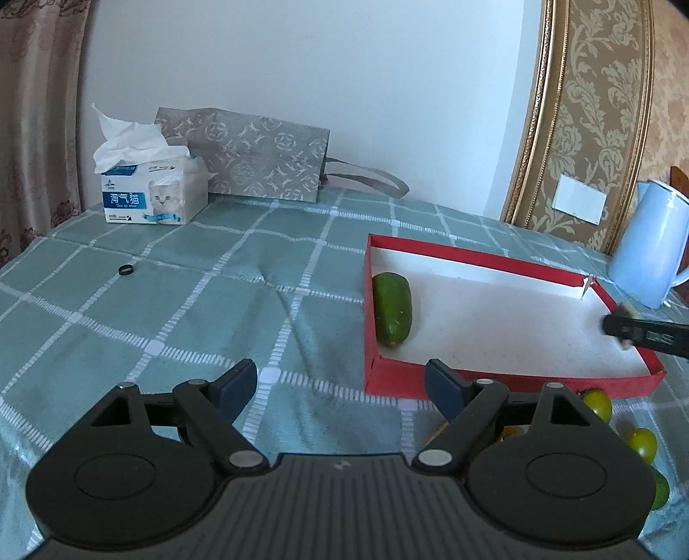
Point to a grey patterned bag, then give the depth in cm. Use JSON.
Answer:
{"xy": [263, 155], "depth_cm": 45.4}

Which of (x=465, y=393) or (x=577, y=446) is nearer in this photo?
(x=577, y=446)

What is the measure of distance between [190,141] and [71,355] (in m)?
0.371

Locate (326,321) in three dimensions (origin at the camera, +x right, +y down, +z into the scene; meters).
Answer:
(-0.012, 0.027, 0.256)

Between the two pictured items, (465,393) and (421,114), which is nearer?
(465,393)

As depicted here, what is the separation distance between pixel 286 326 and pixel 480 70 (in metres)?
0.759

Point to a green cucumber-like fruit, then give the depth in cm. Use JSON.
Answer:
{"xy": [392, 315], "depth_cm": 22.9}

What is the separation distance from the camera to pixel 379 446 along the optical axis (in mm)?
166

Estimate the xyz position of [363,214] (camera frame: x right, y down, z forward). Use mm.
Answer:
(33, -110, 481)

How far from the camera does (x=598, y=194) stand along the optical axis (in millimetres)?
619

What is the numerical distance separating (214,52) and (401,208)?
0.625 m

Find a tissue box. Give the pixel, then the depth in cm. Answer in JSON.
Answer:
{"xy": [153, 190], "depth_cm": 33.4}

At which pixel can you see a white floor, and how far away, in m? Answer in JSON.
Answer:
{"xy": [495, 328], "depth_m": 0.278}

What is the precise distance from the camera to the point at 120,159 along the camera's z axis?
12.56 inches

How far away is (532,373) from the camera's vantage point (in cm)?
23.0

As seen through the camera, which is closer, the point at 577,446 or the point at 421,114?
the point at 577,446

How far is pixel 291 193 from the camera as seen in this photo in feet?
1.536

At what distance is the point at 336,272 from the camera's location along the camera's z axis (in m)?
0.326

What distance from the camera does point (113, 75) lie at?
611mm

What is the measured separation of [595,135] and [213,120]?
0.849 metres

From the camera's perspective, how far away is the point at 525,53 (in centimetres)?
52.3

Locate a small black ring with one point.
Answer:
(126, 270)
